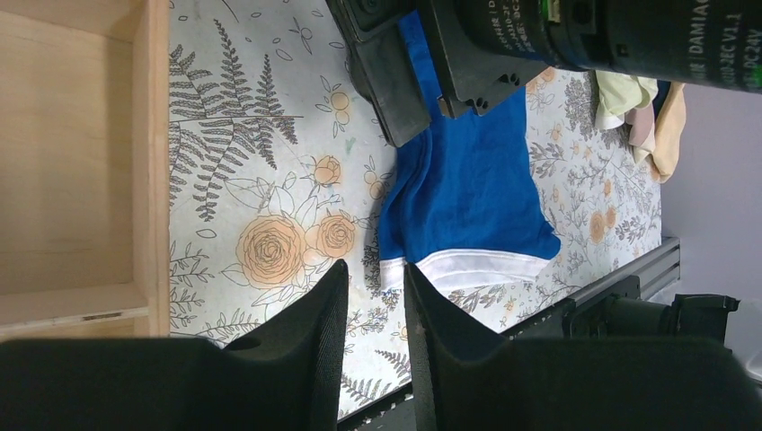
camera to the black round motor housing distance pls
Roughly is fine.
8 cm.

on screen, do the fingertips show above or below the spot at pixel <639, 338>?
Above.

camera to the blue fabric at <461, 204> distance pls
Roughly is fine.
29 cm.

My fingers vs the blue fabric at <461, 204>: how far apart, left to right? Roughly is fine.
Right: 6 cm.

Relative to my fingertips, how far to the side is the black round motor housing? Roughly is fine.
Right: 7 cm.

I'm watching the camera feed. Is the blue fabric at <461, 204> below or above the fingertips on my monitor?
Above.

